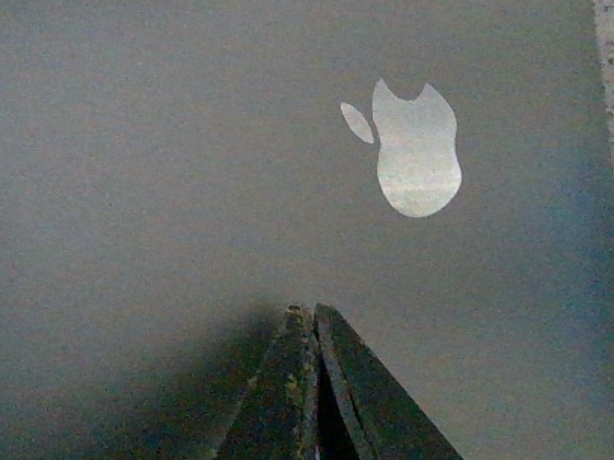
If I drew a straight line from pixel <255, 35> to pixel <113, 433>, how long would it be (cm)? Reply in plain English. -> The Euclidean distance from pixel <255, 35> to pixel <113, 433> measures 7.0 cm.
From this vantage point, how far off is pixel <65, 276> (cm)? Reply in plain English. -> The estimated depth of pixel <65, 276> from the camera is 8.0 cm.
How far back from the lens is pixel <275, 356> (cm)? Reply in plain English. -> The distance from the camera to pixel <275, 356> is 8.3 cm.
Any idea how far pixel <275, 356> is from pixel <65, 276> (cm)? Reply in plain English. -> distance from pixel <275, 356> to pixel <65, 276> is roughly 3.1 cm
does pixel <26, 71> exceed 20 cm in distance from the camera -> nope
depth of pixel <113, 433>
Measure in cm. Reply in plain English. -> The camera is separated from pixel <113, 433> by 8.3 cm.
